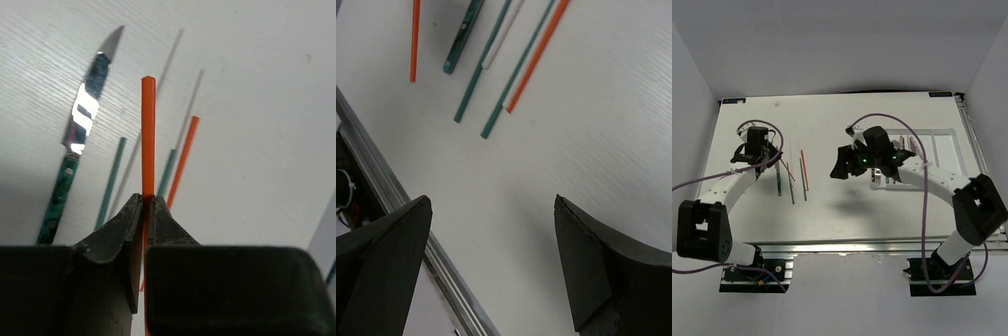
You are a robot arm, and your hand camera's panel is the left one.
(1) As seen in the photo, which lies farther from the camera: the red chopstick seen at <147, 133> or the teal-handled knife seen at <72, 157>?
Solution: the teal-handled knife
(2) Quick one: the spot at pixel <0, 54> nearer the lens than the spot at pixel <156, 127>?
Solution: yes
(3) Depth estimate for the spot at pixel <19, 13>, please. [cm]
Solution: I'd estimate 19.7 cm.
(4) whether the spot at pixel <319, 182> is farther from the viewer than the spot at pixel <241, 233>
Solution: yes
(5) Camera distance of the spot at pixel <316, 133>, in cm?
Solution: Close to 38.3 cm.
